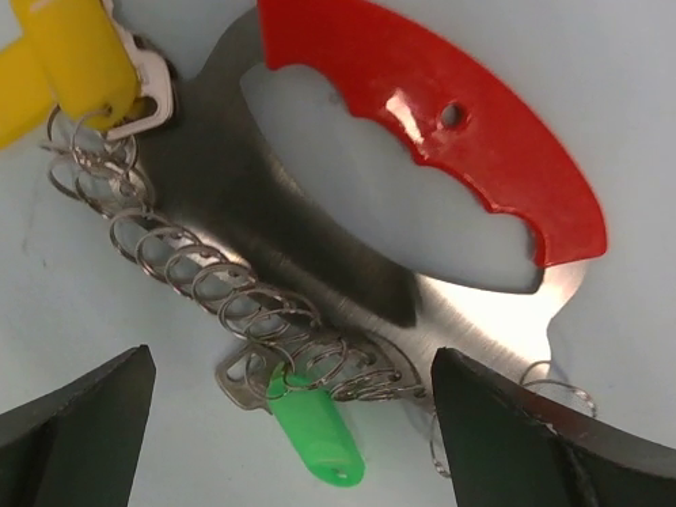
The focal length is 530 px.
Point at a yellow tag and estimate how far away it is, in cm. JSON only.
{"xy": [56, 4], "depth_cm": 13.9}
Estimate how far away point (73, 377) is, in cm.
18.7
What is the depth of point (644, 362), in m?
0.167
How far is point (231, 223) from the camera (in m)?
0.164
